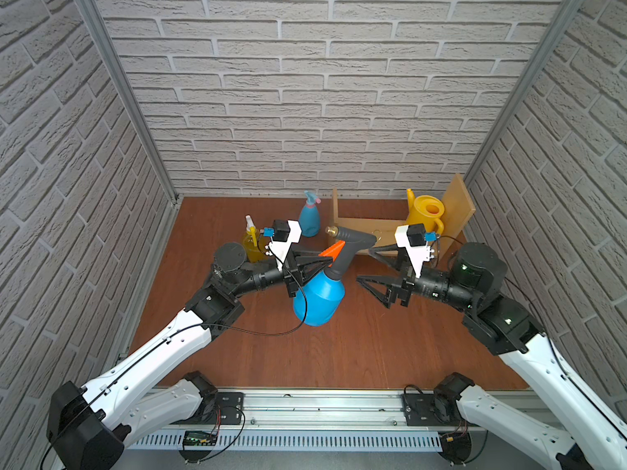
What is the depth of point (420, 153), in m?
1.111
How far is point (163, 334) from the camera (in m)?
0.483
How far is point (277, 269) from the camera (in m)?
0.562
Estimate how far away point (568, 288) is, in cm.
75.1
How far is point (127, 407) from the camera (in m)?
0.424
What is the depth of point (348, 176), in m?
1.195
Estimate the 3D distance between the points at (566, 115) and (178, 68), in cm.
105.3
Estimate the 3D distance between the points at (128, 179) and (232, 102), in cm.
41.3
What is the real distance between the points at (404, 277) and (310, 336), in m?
0.448
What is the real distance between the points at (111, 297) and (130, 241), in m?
0.183
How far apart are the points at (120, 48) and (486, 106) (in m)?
1.113
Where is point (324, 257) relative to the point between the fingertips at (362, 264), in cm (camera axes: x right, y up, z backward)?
-7.8, 1.6, 1.5
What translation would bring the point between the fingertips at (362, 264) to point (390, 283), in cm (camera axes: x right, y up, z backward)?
3.0, -2.3, 8.4
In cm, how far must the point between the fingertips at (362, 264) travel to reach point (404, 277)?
9.5
